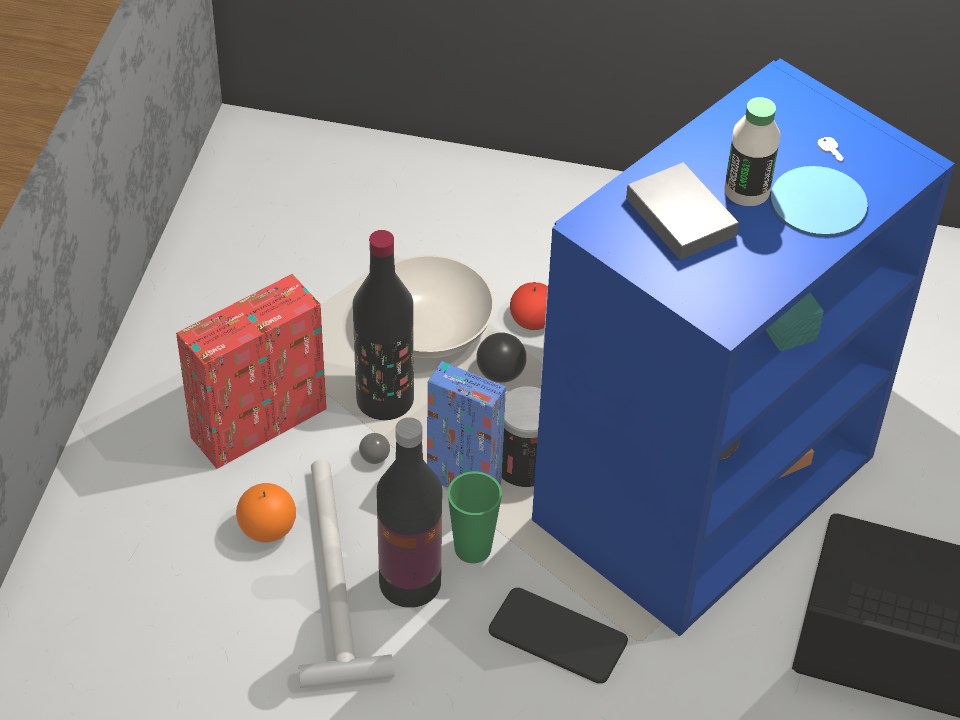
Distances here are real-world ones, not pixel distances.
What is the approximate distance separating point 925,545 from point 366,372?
73.4 centimetres

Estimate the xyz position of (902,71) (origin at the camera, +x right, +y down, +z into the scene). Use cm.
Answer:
(56.6, -38.7, 268.5)

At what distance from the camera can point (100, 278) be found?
8.521 ft

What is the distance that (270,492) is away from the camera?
245.5cm

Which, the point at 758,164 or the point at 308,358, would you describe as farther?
the point at 308,358

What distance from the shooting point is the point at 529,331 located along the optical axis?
2.726m

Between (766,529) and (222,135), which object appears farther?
(222,135)

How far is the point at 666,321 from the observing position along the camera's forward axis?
6.778ft

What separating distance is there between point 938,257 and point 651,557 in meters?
0.756

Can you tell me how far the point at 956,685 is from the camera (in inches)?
88.57

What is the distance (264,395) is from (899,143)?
845 mm

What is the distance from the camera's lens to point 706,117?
2239mm

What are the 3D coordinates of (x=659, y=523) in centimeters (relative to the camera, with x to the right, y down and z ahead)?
(20.6, 18.8, 229.9)

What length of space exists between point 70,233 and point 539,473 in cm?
64.4

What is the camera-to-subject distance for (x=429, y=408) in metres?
2.447

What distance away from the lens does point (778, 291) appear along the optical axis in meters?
2.069

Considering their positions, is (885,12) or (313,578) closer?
(313,578)

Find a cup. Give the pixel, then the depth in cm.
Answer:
(474, 514), 238.2 cm
